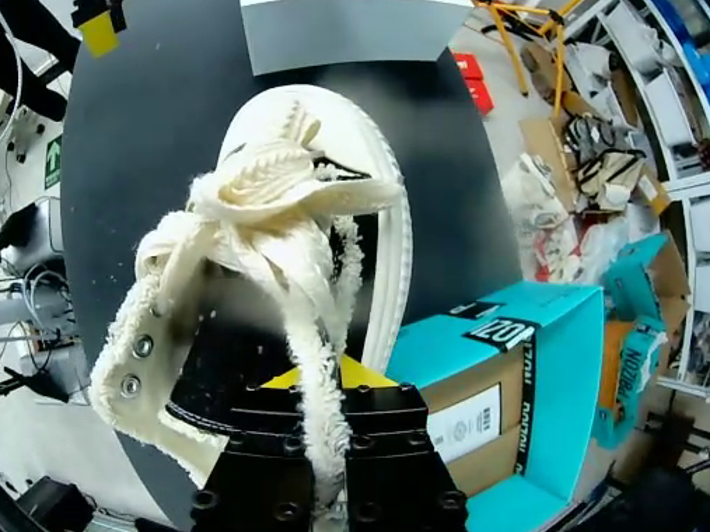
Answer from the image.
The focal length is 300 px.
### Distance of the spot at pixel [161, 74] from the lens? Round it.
31 centimetres

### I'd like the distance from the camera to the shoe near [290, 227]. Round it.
9 centimetres

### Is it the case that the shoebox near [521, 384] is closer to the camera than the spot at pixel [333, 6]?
nope

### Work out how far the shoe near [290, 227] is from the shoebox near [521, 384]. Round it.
49 centimetres

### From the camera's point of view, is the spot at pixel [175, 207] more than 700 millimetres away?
nope

